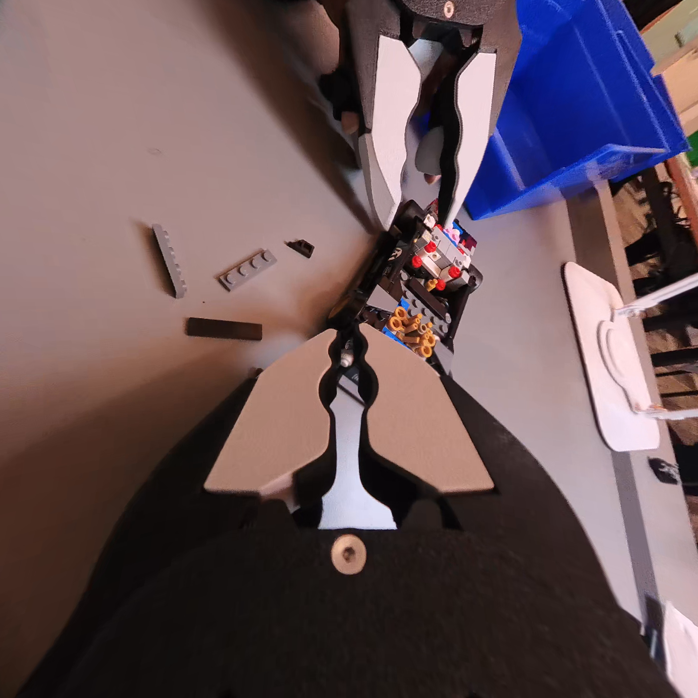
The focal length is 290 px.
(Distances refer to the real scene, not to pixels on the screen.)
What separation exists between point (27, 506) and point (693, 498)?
359.4 cm

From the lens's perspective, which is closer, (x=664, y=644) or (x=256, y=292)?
(x=256, y=292)

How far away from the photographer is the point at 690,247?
50.22 inches

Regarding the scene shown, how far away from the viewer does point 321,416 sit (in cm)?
8.1

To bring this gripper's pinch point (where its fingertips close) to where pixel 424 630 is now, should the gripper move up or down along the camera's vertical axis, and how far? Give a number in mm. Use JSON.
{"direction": "down", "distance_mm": 48}

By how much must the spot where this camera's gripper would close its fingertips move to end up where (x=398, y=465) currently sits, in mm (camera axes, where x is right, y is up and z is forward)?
(12, -35, -76)

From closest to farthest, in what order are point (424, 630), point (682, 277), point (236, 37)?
1. point (424, 630)
2. point (236, 37)
3. point (682, 277)

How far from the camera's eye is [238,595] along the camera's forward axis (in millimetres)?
45

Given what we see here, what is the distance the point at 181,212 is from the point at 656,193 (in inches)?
87.41

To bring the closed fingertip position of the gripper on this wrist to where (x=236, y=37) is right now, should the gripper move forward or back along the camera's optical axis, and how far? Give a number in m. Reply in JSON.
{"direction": "forward", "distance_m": 0.041}

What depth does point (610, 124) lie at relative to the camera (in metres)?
0.369

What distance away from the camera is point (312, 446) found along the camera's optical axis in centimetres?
7.3

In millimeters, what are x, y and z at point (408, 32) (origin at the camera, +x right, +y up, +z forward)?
(31, 165, 153)

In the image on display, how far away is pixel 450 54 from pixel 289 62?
0.359ft

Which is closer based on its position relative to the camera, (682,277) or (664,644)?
(664,644)

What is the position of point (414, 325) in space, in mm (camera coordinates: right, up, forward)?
(36, 13, 159)

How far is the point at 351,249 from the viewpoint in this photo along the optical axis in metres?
0.192

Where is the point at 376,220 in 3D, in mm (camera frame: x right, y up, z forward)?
(19, 86, 196)

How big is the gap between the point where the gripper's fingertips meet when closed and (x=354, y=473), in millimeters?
75

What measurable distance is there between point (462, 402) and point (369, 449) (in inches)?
1.30

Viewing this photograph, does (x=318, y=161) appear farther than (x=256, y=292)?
Yes

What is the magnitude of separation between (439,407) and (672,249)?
6.402 ft

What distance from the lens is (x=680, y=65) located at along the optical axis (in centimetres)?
350.2

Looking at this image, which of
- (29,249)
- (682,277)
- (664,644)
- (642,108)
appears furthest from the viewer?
(682,277)

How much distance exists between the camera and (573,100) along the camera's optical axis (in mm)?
386

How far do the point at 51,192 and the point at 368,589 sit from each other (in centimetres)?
17.3

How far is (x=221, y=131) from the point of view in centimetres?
16.3
